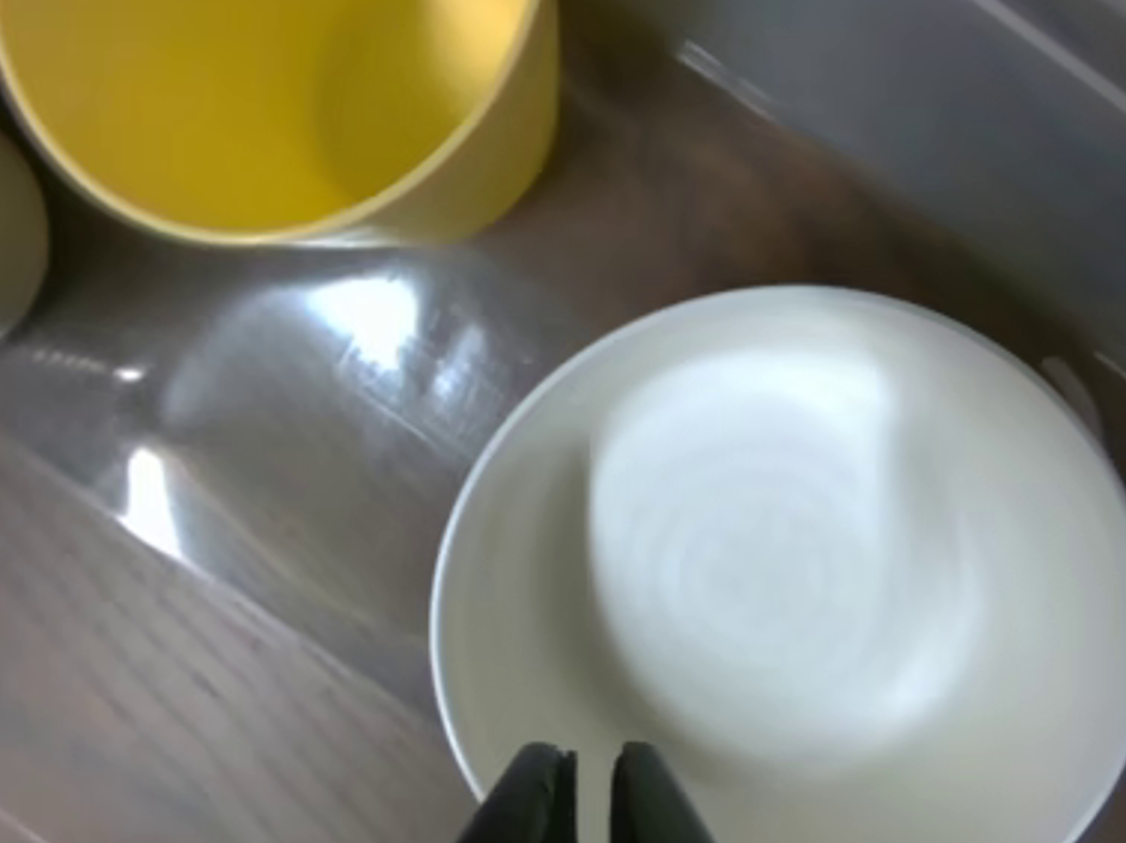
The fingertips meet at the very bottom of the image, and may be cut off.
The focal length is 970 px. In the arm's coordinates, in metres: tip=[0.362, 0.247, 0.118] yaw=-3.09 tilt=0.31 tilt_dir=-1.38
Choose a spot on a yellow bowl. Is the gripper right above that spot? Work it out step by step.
Yellow bowl: at (281, 87)
Going straight down, the gripper lands at: (609, 555)
Gap right in the picture: about -0.067 m
Gap up in the picture: about 0.100 m
Picture right, in the arm's axes = (cos(yaw), sin(yaw)) = (cos(-3.09), sin(-3.09)) = (-0.999, -0.052)
Picture up, in the arm's axes = (-sin(yaw), cos(yaw)) = (0.052, -0.999)
Move = gap right * picture right + gap up * picture up = -0.067 * (-0.999, -0.052) + 0.100 * (0.052, -0.999) = (0.072, -0.096) m
Goal = tip + move = (0.362, 0.247) + (0.072, -0.096) = (0.434, 0.151) m
Distance to move = sqrt(0.072^2 + (-0.096)^2) = 0.120 m
Lined up (within 0.02 m)? 0.120 >= 0.02, so no
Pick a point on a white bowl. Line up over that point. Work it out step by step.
White bowl: at (790, 561)
Going straight down, the gripper lands at: (609, 555)
Gap right in the picture: about 0.040 m
Gap up in the picture: about -0.001 m
Picture right, in the arm's axes = (cos(yaw), sin(yaw)) = (cos(-3.09), sin(-3.09)) = (-0.999, -0.052)
Picture up, in the arm's axes = (-sin(yaw), cos(yaw)) = (0.052, -0.999)
Move = gap right * picture right + gap up * picture up = 0.040 * (-0.999, -0.052) + (-0.001) * (0.052, -0.999) = (-0.040, -0.001) m
Goal = tip + move = (0.362, 0.247) + (-0.040, -0.001) = (0.322, 0.246) m
Distance to move = sqrt((-0.040)^2 + (-0.001)^2) = 0.040 m
Lined up to begin with (within 0.02 m)? 0.040 >= 0.02, so no
